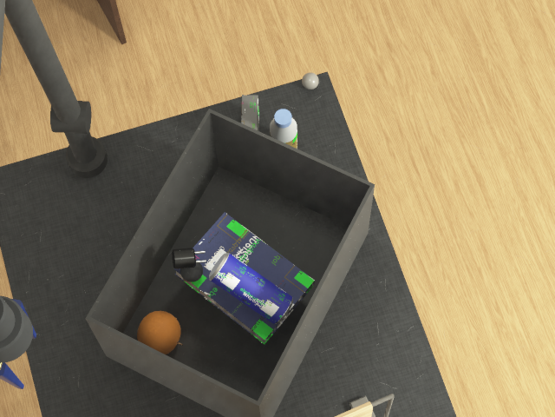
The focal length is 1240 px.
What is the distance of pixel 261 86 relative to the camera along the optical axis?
318.7 cm

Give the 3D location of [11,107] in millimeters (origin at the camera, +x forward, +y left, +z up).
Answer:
(3177, 684, 260)

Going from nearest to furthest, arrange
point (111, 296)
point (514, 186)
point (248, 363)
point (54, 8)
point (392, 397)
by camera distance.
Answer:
point (392, 397)
point (111, 296)
point (248, 363)
point (514, 186)
point (54, 8)

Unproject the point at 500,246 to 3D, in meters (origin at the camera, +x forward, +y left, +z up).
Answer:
(3.012, -0.545, -0.092)

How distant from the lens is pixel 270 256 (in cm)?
205.0

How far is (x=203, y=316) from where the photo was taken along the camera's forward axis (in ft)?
6.940

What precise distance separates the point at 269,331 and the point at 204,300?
0.571ft

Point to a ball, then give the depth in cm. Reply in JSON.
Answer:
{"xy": [192, 273], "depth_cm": 199.9}

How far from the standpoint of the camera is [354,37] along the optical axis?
3235 mm

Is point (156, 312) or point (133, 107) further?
point (133, 107)

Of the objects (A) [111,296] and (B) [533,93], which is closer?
(A) [111,296]

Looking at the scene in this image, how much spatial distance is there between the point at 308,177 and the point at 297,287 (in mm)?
185

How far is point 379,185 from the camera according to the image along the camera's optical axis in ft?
10.098

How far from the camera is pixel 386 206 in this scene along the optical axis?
3.057 metres

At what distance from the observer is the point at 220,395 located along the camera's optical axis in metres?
1.910

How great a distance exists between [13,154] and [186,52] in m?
0.519

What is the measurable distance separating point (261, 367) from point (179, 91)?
49.74 inches

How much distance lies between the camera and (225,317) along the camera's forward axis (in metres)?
2.114
